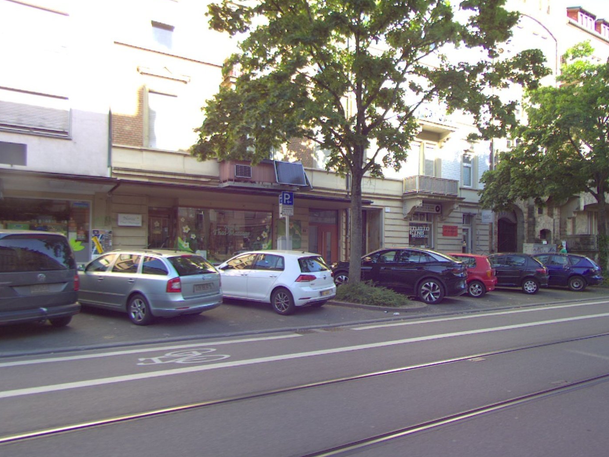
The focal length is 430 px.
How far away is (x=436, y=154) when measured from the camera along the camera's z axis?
24.1 m

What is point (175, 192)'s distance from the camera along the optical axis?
1623 cm

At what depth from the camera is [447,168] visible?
24.6 metres

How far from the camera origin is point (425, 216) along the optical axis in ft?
80.6

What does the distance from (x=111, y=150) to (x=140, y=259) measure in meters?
8.15

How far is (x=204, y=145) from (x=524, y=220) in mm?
24129

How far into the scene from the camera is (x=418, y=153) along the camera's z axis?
23.6 metres

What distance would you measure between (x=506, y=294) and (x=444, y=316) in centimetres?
557

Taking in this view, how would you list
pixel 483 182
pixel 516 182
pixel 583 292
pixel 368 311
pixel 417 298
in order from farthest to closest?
pixel 483 182 > pixel 516 182 > pixel 583 292 > pixel 417 298 > pixel 368 311

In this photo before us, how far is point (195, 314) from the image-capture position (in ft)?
31.9

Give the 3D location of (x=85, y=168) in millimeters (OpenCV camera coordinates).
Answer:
(-7647, -2008, 15154)

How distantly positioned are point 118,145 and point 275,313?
9.55 metres

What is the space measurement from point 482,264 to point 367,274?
4.12 m

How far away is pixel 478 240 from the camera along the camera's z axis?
1018 inches

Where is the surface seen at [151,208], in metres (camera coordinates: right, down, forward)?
(-5.99, -0.74, 16.97)

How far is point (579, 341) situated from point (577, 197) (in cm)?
2646

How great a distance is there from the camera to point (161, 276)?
8.56 m

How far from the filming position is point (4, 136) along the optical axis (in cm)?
1399

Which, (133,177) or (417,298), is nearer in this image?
(417,298)

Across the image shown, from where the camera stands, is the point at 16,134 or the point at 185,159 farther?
the point at 185,159

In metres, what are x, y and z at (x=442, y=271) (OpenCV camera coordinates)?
(4.04, 1.22, 12.71)

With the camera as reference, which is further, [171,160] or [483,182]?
[483,182]

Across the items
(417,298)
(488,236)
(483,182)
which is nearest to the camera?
(417,298)
